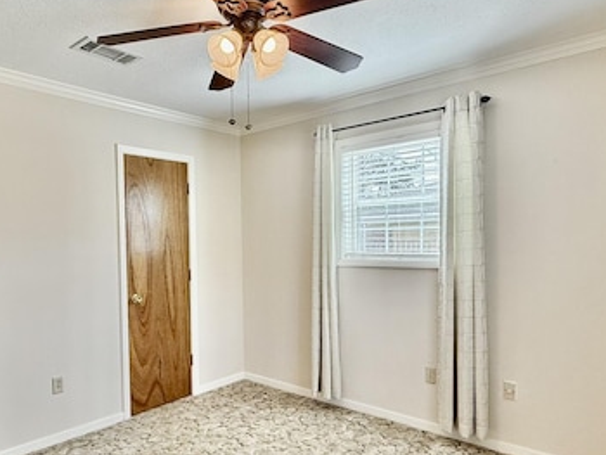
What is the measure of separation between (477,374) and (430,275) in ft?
2.39

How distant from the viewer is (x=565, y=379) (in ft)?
9.60

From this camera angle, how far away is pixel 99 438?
3124 mm

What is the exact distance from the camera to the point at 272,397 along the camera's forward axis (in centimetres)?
406

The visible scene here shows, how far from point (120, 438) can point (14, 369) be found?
0.89 m

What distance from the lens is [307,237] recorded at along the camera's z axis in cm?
413

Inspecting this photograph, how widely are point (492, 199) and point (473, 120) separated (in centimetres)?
53

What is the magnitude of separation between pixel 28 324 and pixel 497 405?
10.5ft

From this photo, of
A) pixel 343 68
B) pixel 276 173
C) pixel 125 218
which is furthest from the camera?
pixel 276 173

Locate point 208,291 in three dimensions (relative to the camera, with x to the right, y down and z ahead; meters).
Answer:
(-0.91, 0.62, 4.26)

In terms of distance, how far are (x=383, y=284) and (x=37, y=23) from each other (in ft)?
9.29

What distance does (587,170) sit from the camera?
2.88m

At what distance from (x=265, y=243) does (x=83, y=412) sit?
213 centimetres

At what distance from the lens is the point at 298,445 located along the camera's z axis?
310 centimetres

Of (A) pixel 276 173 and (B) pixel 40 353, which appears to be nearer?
(B) pixel 40 353

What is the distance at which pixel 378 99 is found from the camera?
372 cm

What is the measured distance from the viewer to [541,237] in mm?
3017

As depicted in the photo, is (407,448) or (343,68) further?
(407,448)

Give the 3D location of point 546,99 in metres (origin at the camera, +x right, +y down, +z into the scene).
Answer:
(1.45, -0.77, 3.03)

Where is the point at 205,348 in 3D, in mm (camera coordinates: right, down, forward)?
(-934, 1146, 4192)

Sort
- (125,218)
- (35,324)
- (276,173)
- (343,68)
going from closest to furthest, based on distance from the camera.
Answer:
(343,68) → (35,324) → (125,218) → (276,173)

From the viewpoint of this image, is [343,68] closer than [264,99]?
Yes

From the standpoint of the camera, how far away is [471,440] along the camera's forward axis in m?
3.22
